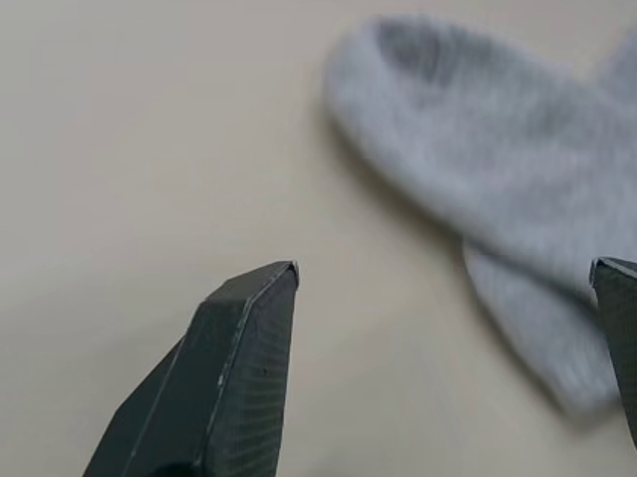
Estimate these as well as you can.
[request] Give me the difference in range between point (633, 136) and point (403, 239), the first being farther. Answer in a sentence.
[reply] I'd say 1.1 in.
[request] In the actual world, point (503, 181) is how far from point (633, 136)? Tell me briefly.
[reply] Roughly 2.2 in in a straight line.
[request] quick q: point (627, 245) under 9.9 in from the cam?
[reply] Yep.
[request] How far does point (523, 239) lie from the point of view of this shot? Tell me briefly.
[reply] Approximately 6.2 in.
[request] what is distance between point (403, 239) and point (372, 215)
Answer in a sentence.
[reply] The distance is about 0.5 in.
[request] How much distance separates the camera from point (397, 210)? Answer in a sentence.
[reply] That's 6.7 in.
